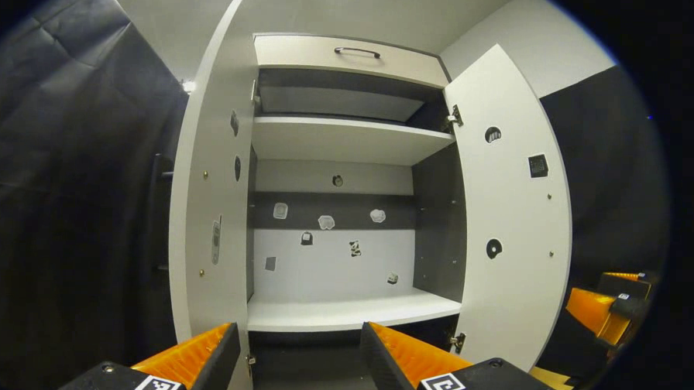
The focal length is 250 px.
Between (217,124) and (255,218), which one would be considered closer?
(217,124)

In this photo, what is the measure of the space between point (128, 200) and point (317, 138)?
62.6cm

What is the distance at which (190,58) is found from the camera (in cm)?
75.6

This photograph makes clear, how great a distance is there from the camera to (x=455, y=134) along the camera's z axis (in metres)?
0.584

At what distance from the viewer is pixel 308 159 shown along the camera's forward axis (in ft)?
2.547

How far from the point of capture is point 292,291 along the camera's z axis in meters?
0.691

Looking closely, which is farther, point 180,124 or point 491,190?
point 180,124

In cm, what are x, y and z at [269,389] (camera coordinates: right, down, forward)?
(-13.0, 44.4, 33.1)

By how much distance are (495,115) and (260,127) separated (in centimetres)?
51.4

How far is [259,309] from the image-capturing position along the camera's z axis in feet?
1.500

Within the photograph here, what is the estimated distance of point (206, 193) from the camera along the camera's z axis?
0.659ft

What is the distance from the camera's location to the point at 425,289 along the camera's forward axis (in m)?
0.665

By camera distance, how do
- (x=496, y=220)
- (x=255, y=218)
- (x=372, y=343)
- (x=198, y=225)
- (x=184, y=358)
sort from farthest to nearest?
(x=255, y=218) → (x=496, y=220) → (x=198, y=225) → (x=372, y=343) → (x=184, y=358)

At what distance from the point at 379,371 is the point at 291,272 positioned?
0.654m

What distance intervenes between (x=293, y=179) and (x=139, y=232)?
22.56 inches

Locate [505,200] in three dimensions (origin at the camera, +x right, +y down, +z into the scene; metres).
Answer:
(0.300, 0.002, 0.396)

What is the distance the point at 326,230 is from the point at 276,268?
0.204 meters

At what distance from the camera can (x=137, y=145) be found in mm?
591

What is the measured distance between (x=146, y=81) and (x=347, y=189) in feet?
2.796

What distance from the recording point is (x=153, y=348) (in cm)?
51.6

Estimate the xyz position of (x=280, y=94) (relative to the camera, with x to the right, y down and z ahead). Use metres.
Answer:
(-0.184, -0.345, 0.666)

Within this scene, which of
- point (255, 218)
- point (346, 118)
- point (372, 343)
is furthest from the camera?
point (346, 118)

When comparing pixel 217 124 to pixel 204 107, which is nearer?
pixel 204 107
